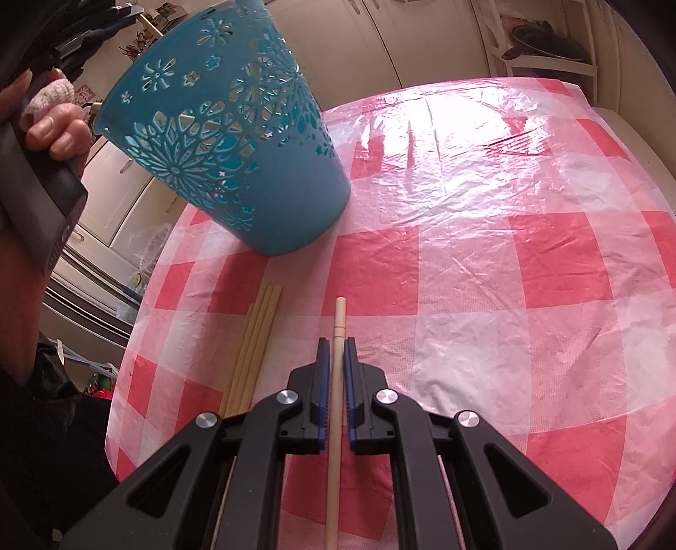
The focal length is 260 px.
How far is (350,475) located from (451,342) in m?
0.078

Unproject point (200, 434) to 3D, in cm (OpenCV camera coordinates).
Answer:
(-3.9, 4.3, 5.7)

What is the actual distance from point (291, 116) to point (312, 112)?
0.072 feet

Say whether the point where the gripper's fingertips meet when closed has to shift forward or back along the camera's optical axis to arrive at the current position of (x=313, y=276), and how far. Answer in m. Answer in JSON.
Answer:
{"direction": "forward", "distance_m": 0.036}

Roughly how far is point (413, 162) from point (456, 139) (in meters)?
0.045

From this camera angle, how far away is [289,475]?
4.19 inches

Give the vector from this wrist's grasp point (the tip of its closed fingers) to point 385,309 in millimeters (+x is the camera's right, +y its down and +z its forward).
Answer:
(23, -23, 4)

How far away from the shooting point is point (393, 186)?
6.83 inches

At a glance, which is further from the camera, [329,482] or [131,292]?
[131,292]

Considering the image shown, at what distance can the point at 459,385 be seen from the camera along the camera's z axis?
0.098m

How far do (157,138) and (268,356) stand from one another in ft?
0.448

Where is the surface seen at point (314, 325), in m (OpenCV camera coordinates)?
(-0.013, 0.024, 0.147)

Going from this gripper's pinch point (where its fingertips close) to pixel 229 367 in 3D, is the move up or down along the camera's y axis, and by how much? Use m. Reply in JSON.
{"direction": "down", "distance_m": 0.020}

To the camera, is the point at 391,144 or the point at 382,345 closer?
the point at 382,345

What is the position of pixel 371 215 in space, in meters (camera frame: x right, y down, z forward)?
(0.022, -0.045, 0.169)

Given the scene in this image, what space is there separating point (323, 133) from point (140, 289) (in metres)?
0.962

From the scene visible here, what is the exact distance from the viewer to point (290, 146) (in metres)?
0.126

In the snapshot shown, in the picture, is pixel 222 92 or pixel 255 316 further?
pixel 255 316

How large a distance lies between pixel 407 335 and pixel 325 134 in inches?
5.14

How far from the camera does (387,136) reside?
20.6 centimetres

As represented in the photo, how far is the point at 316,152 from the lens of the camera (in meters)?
0.142

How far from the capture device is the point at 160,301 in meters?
0.240

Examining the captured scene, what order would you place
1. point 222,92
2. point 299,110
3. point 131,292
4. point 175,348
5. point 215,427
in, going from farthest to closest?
point 131,292 > point 175,348 > point 299,110 > point 222,92 > point 215,427

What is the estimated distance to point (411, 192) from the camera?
163 mm

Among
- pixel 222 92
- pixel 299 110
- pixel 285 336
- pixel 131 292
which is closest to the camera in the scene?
pixel 222 92

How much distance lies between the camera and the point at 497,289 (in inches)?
4.33

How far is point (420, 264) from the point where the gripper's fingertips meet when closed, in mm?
64
